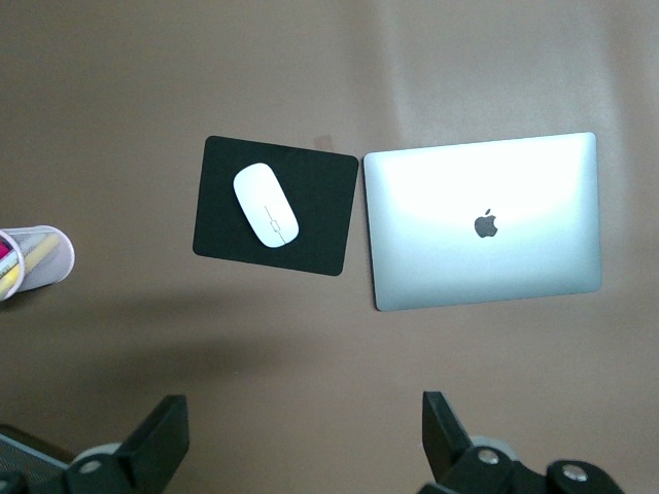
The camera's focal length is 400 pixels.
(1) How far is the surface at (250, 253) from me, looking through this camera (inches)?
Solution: 21.3 inches.
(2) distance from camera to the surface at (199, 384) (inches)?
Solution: 22.1 inches.
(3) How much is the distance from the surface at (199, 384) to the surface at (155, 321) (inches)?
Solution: 4.2 inches.
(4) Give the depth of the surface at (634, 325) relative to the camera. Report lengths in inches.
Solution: 21.1 inches.
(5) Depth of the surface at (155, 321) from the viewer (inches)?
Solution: 21.8 inches.
